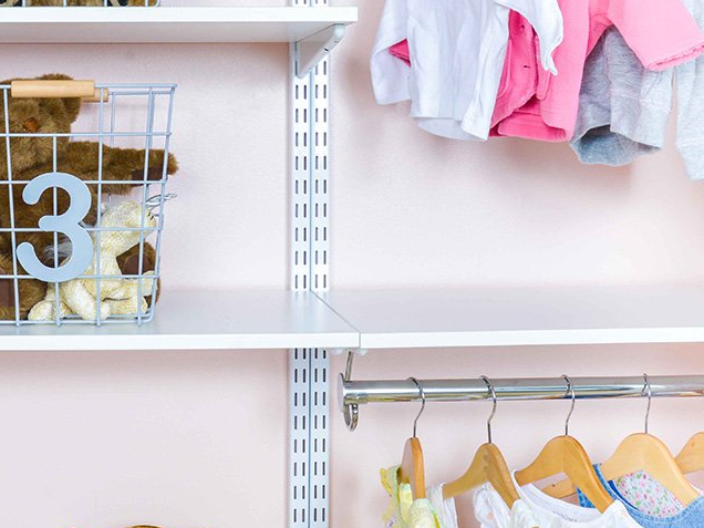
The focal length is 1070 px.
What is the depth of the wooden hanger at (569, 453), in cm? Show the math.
Edges: (572, 382), (520, 486)
Real span ≈ 14.8 cm
Apparent span = √((572 - 520)² + (486 - 382)²) = 116 px
Depth = focal length × real span / apparent span = 1070 × 14.8 / 116 = 136.5 cm
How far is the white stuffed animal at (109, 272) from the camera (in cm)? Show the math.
Edges: (135, 200), (49, 322)
Real span ≈ 18.1 cm
Apparent span = √((135 - 49)² + (322 - 200)²) = 149 px
Depth = focal length × real span / apparent span = 1070 × 18.1 / 149 = 130.0 cm
